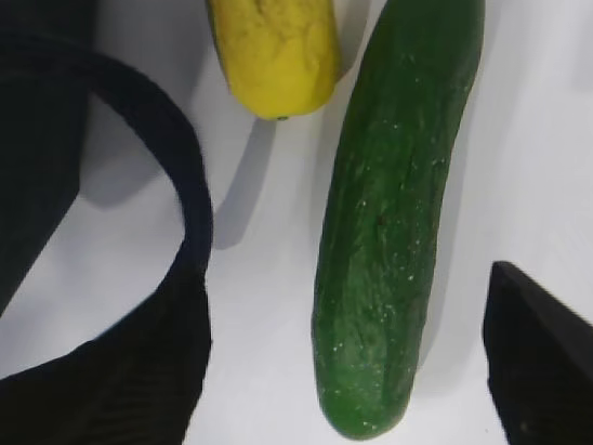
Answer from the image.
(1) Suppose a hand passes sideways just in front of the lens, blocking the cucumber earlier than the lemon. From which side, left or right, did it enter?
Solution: Right.
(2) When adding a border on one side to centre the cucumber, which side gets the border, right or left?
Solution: Right.
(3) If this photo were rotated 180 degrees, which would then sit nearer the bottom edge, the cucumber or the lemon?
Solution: The lemon.
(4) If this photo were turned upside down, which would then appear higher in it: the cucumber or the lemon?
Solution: The cucumber.
